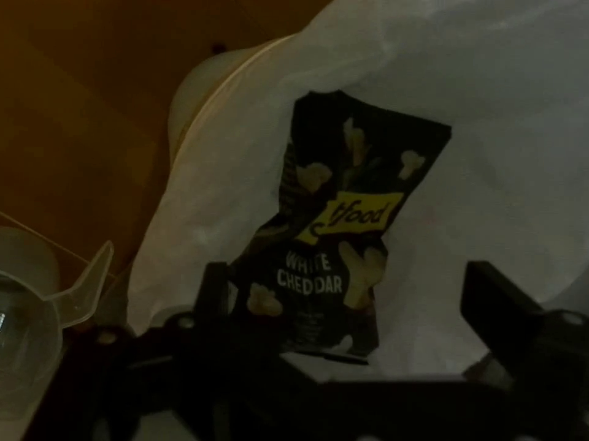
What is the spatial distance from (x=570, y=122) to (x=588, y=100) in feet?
0.039

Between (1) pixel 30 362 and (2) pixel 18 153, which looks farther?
(2) pixel 18 153

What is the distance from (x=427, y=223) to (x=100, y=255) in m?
0.316

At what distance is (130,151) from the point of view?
449 mm

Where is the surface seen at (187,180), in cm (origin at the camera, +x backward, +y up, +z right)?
(-17.2, 1.5, -4.2)

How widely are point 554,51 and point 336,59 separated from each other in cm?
9.5

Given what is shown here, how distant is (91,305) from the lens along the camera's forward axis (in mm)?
388

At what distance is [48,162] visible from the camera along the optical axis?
0.426 m

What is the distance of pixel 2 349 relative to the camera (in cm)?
35.6

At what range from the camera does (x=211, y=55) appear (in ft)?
1.453

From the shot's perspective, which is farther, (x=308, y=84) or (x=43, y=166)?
(x=43, y=166)

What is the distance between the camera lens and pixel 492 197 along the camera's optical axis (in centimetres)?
25.0

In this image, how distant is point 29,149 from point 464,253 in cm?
39.2

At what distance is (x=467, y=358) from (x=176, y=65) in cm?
36.0

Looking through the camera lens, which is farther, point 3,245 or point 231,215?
point 3,245

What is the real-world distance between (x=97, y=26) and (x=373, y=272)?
0.332 meters

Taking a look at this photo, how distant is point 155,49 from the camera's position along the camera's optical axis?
1.389 feet

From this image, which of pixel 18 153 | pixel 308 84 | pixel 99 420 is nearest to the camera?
pixel 99 420

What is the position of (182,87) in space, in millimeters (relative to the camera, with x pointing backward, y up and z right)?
(-422, 126, -107)

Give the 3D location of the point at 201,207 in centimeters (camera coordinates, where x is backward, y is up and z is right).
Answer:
(-17.6, 0.5, -3.7)

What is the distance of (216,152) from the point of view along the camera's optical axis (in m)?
0.170

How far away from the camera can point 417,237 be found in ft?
0.905

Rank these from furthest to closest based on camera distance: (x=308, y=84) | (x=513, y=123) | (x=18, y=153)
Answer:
(x=18, y=153) > (x=513, y=123) > (x=308, y=84)
